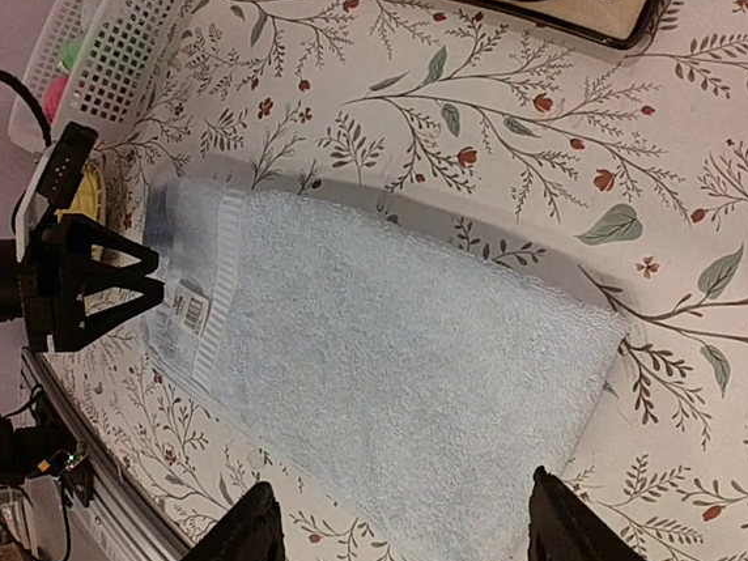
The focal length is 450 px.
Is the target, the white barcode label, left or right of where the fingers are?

Left.

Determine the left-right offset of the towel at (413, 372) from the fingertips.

Right: 0.3 inches.

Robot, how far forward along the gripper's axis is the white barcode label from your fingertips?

8.6 inches.

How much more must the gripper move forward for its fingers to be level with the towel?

5.1 inches.

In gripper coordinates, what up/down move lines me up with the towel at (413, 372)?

Down: 2.4 inches.

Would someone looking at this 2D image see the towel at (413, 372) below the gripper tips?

No.

